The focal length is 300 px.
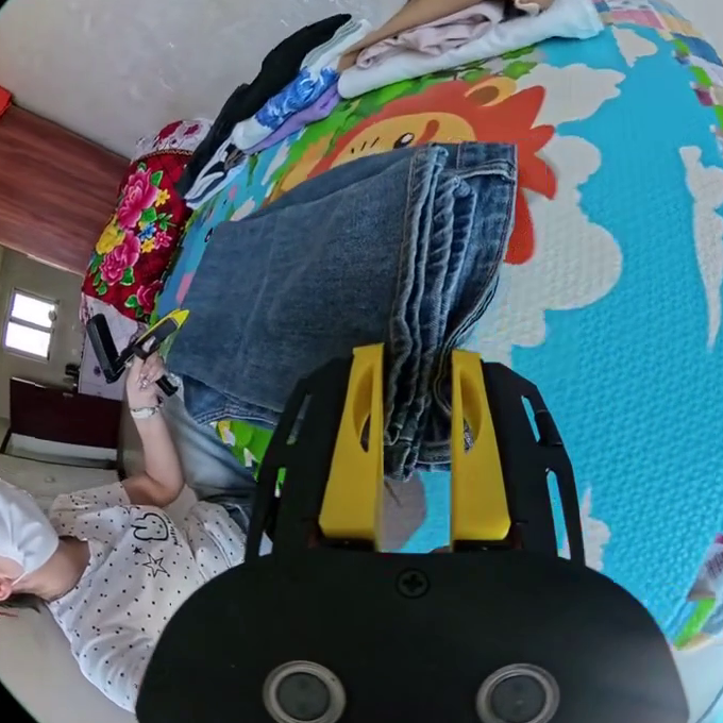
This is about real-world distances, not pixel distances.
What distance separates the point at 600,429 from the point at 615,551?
94 millimetres

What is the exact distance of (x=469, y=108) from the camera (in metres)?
0.310

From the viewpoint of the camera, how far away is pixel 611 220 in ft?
0.586

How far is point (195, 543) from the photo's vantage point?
0.526 metres

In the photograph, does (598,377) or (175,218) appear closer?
(598,377)

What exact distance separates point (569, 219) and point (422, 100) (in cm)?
37.1

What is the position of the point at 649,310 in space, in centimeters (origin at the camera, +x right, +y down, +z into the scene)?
(21.1, -3.7, 15.3)

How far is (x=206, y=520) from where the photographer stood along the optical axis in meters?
0.603

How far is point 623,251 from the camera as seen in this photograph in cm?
17.0

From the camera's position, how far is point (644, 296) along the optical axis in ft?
0.511

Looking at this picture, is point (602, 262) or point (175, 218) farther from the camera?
point (175, 218)

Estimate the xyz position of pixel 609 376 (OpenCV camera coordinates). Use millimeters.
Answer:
(178, 13, 168)

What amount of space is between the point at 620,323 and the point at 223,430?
1.809ft

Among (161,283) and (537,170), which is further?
(161,283)

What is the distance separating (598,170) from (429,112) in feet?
0.977

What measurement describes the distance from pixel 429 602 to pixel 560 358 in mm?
214

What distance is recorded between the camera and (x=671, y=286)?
0.463 feet

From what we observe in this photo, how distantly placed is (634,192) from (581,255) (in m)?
0.087

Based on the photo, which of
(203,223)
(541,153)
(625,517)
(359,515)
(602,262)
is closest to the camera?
(359,515)

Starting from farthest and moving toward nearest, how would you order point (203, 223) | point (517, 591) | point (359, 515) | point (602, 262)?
point (203, 223), point (602, 262), point (359, 515), point (517, 591)

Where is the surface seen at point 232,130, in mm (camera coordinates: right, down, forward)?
(-479, -784, 810)

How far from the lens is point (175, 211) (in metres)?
1.107

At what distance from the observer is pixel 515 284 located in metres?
0.232
